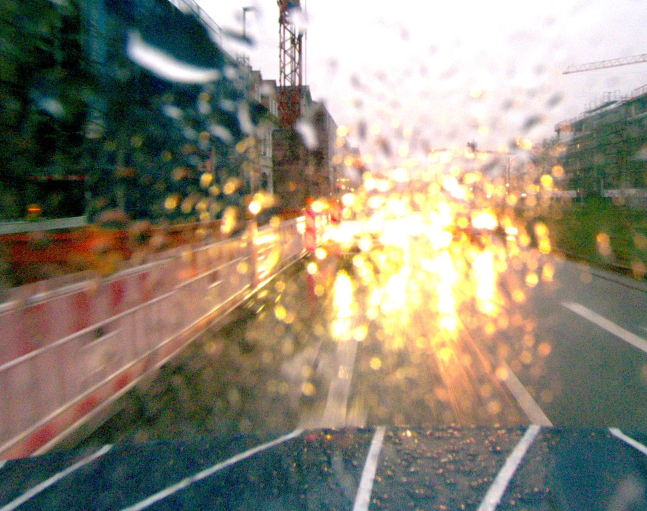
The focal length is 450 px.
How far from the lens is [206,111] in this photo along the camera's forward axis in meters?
20.6

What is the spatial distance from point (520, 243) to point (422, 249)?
118 inches

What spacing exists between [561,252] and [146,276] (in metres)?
9.67

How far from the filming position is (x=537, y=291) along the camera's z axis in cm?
746

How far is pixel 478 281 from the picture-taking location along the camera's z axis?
8559 mm

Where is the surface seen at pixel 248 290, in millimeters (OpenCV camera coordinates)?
(-1027, 484, 7045)

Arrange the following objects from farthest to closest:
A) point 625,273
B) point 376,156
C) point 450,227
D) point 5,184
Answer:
1. point 450,227
2. point 5,184
3. point 376,156
4. point 625,273

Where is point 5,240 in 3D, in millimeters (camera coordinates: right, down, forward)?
(-6083, -389, 9854)

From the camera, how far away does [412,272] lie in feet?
32.8

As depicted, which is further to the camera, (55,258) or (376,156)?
(376,156)

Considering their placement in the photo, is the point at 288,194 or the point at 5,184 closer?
the point at 5,184

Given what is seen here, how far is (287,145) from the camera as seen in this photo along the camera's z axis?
23.4m

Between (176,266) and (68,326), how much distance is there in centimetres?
335

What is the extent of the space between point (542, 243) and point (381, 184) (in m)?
5.63

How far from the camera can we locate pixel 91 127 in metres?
12.7

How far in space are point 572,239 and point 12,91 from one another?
55.9 feet

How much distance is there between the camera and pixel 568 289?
24.6 feet

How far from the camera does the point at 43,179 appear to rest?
13.0 m

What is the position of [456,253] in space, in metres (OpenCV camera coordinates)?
(4.69, -0.09, 15.26)

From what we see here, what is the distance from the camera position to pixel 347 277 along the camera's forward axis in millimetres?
11258

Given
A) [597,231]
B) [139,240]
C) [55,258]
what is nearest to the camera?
[55,258]

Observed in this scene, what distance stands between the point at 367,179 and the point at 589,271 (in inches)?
212
